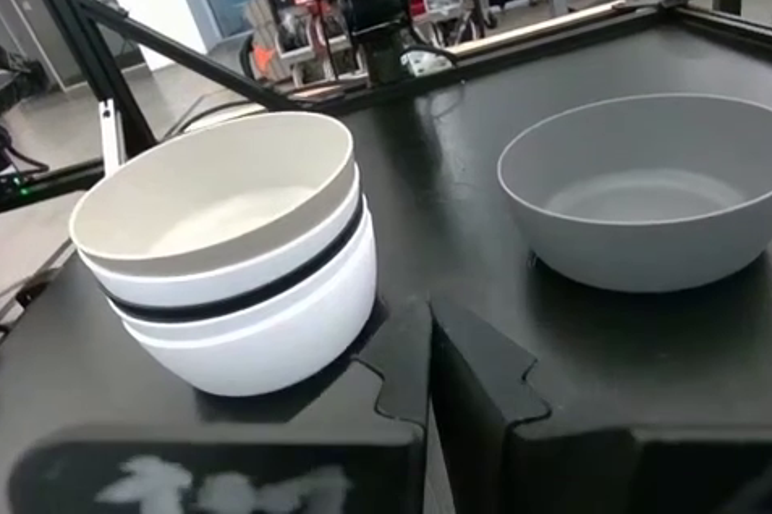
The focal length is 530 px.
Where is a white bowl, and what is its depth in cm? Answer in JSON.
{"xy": [248, 353], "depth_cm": 26.4}
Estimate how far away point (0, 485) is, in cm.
29.6
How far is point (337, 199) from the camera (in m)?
0.259
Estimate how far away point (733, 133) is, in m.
0.314
